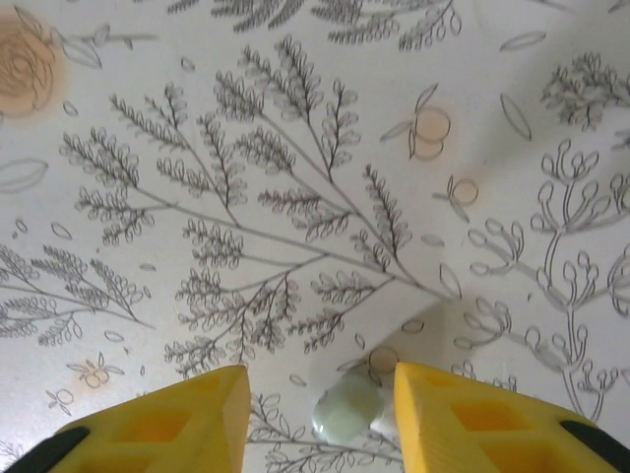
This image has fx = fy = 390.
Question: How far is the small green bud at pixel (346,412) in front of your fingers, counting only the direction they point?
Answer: 1.0 cm along the approach axis.

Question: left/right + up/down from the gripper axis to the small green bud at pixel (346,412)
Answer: The offset is 0.7 cm right and 2.3 cm down.

